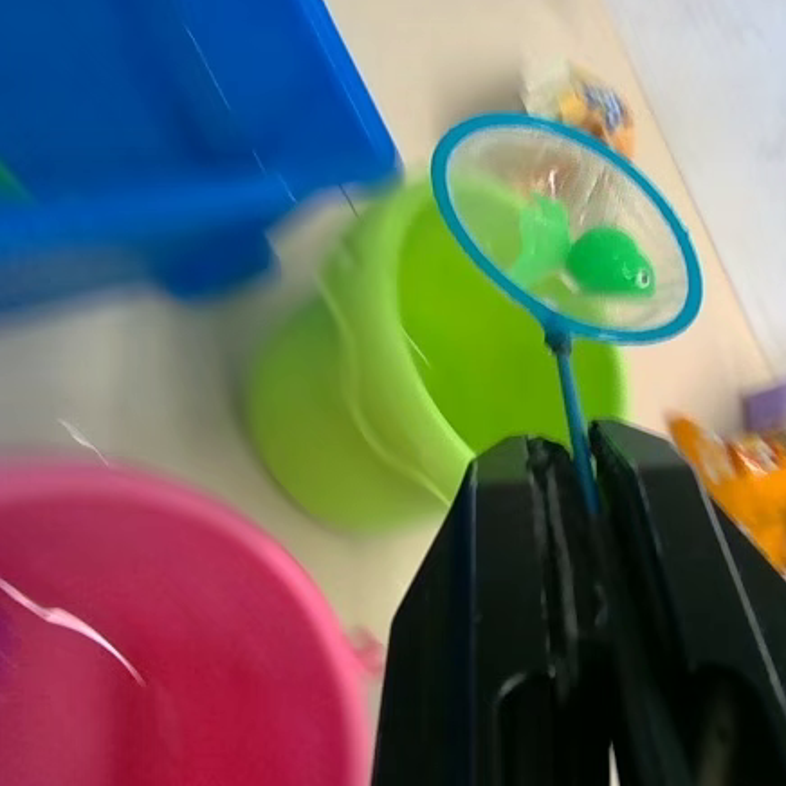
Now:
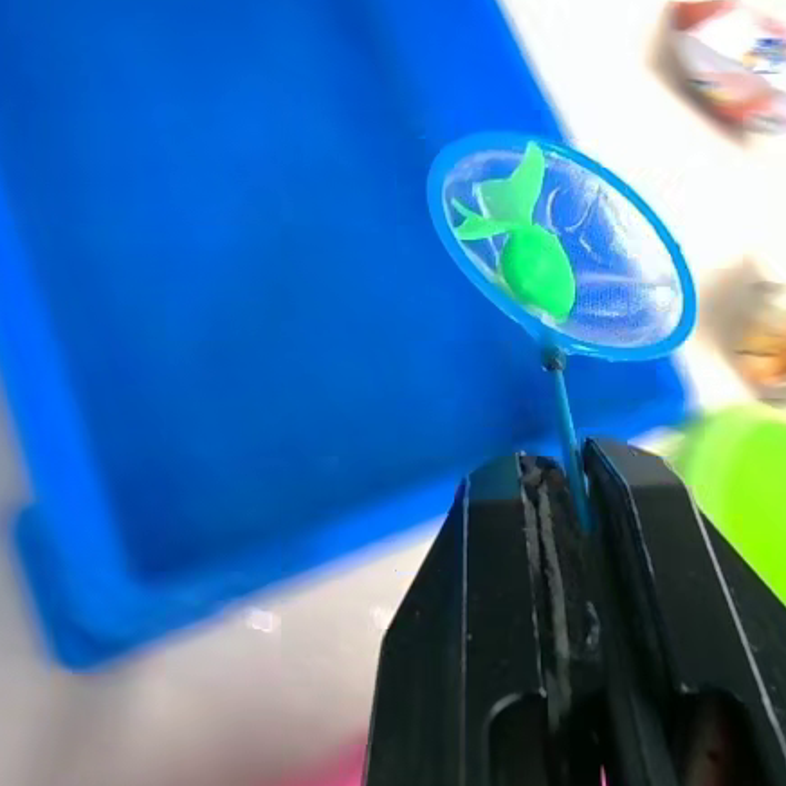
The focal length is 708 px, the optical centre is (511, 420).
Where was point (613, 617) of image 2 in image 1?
on the gripper
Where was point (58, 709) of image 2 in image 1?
out of view
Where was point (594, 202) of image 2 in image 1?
moved
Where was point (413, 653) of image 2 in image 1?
on the gripper
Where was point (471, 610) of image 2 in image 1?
on the gripper
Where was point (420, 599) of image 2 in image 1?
on the gripper
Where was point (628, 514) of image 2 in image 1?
on the gripper
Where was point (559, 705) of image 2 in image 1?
on the gripper
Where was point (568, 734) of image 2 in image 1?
on the gripper
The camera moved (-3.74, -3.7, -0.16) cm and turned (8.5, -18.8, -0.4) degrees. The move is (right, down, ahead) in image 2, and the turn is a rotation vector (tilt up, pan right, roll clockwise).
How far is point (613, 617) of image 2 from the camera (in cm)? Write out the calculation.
In image 1: it moves with the camera, so can't triangulate
Estimated depth ≈ 6.5 cm
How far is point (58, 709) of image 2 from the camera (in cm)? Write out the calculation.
In image 1: out of view, so can't triangulate
Estimated depth ≈ 17.6 cm
